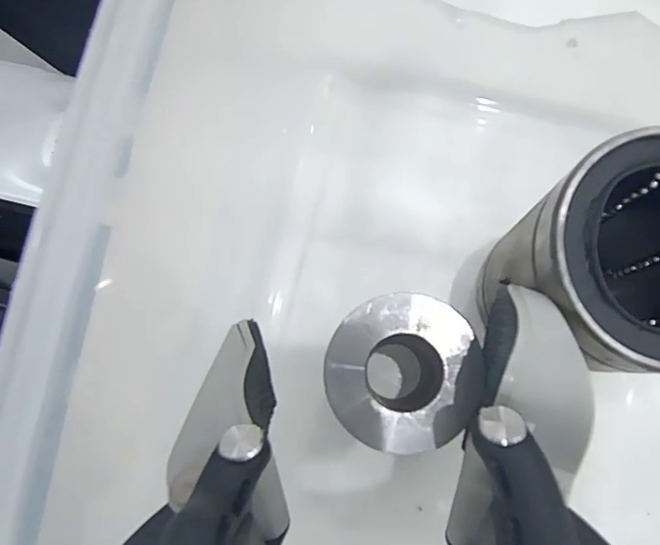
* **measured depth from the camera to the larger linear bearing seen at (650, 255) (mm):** 110
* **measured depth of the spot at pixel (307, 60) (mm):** 170
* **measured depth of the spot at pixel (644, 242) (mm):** 109
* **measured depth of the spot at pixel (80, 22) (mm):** 452
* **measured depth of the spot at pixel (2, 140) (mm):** 440
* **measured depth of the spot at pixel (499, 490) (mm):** 72
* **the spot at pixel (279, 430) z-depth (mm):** 156
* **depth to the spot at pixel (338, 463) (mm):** 152
